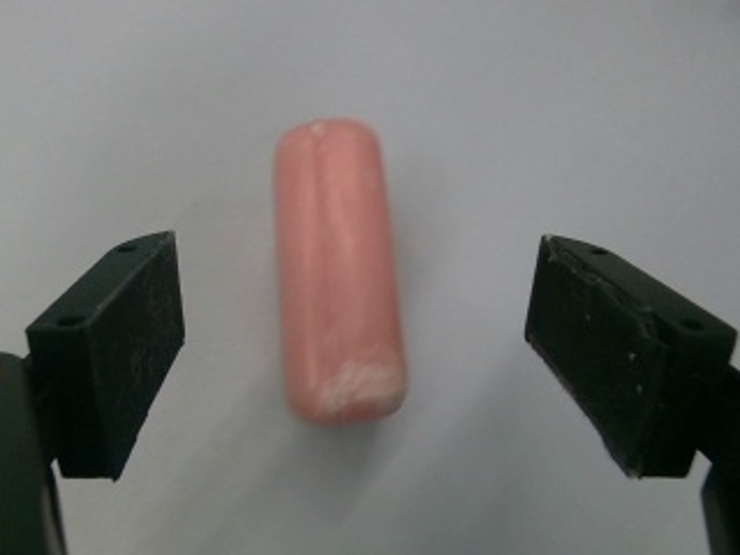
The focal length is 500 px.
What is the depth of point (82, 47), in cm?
20.1
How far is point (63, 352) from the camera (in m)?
0.072
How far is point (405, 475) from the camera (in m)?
0.159
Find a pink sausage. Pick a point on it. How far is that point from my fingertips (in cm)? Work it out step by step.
Where the fingertips would meet: pixel (346, 256), depth ≈ 10.8 cm
Pink sausage: pixel (338, 304), depth ≈ 11.9 cm
Forward = object depth − fingertip depth = 11.9 − 10.8 = 1.1 cm
Right of the fingertips ≈ -0.1 cm
Down from the fingertips ≈ 1.1 cm
Distance = √(forward² + right² + down²) = √(1.1² + (-0.1)² + 1.1²) = 1.6 cm
